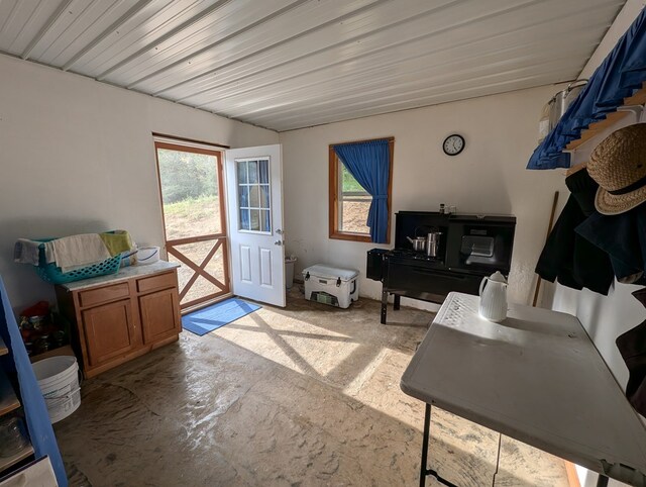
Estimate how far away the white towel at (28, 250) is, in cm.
190.0
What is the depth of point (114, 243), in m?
2.164
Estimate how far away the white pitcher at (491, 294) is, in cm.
142.1
